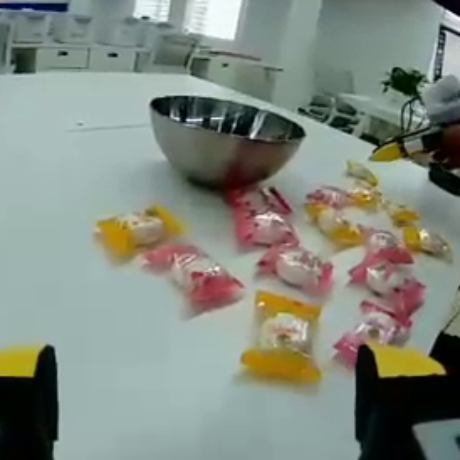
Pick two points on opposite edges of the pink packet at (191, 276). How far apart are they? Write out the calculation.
True size ≈ 3.3 cm
Edges: (181, 288), (209, 256)
Size in pixels = sqrt((209 - 181)^2 + (288 - 256)^2) = 43 px
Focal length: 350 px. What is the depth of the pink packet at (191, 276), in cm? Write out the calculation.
Distance = focal length * true size / size in pixels = 350 * 3.3 / 43 = 26.9 cm
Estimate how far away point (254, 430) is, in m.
0.160
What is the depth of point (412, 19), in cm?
394.0
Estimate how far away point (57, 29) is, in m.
2.185
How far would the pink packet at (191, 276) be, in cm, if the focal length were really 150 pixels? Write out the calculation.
Distance = focal length * true size / size in pixels = 150 * 3.3 / 43 = 11.5 cm
